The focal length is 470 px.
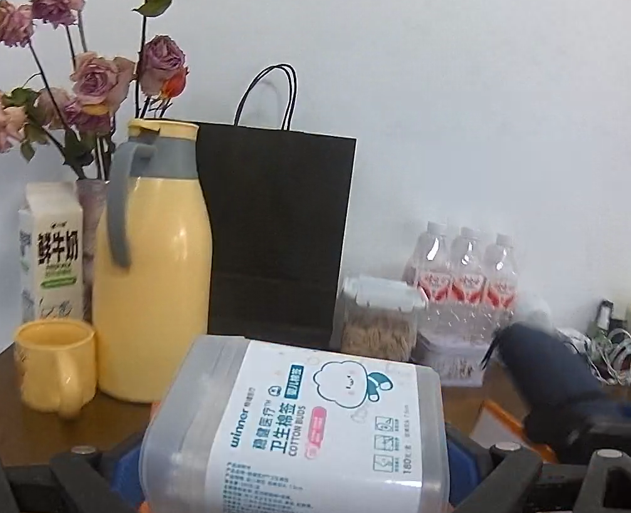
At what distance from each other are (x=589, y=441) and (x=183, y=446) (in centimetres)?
18.2

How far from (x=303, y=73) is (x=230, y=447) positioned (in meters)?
0.676

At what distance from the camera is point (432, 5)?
0.691m

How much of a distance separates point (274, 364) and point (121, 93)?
0.485 m

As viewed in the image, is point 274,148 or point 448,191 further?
point 448,191

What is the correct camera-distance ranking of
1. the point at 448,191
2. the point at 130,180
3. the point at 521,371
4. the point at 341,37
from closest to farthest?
the point at 521,371
the point at 130,180
the point at 341,37
the point at 448,191

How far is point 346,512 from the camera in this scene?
0.325 ft

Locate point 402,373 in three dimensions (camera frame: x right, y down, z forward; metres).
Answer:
(0.025, 0.033, 0.129)

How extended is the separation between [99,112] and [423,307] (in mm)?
482

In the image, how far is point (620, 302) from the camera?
2.682 ft

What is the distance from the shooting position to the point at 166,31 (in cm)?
65.9

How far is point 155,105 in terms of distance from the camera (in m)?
0.527

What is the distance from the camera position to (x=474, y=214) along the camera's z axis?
75.8cm

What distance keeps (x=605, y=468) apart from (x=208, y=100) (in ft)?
2.324

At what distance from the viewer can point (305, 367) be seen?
12.7 centimetres

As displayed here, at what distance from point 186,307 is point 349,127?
15.28 inches

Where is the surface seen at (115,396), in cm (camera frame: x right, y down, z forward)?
(-22.9, 15.6, 48.3)

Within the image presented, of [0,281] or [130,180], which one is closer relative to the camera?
[130,180]

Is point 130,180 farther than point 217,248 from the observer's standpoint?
No

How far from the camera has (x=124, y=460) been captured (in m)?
0.106

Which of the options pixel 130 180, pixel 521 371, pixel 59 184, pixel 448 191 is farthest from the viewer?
pixel 448 191

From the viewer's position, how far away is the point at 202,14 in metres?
0.661

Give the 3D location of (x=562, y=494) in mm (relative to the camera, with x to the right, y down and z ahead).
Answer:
(56, 51, 84)
